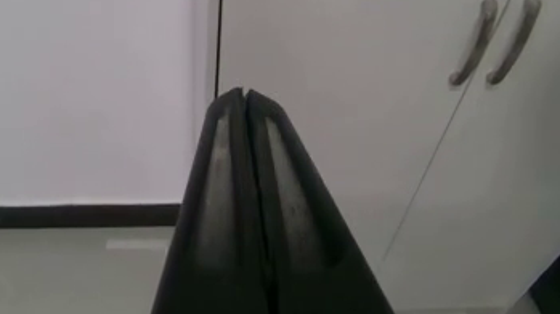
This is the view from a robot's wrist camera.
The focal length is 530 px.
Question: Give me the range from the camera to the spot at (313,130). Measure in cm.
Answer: Roughly 58.2 cm.

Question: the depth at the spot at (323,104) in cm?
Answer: About 55.6 cm from the camera.

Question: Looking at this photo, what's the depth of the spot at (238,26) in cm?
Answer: Maybe 46.0 cm.

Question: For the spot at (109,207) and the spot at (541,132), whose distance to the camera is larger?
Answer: the spot at (109,207)

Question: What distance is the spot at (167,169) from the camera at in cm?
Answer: Maybe 103.1 cm.

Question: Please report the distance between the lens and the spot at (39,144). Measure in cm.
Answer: About 93.0 cm.

